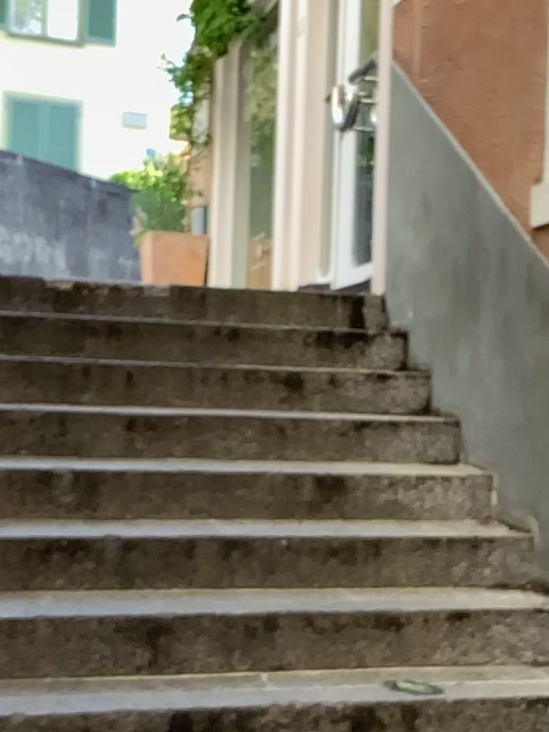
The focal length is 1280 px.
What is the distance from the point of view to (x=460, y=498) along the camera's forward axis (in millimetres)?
4139

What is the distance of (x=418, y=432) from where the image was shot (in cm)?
451

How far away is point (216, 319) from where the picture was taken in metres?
5.01

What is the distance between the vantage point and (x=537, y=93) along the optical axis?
392 centimetres

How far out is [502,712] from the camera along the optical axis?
3267mm

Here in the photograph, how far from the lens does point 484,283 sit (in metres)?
4.28

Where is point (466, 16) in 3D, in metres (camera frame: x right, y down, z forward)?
(0.70, -1.27, 4.60)

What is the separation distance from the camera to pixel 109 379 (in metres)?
4.59

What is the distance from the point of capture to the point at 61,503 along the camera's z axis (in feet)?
12.9

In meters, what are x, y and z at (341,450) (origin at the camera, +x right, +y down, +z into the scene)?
(0.23, 0.29, 4.34)

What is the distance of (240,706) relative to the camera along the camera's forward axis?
3.10 m

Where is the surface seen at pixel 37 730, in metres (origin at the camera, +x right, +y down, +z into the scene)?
(-0.54, 0.84, 2.99)
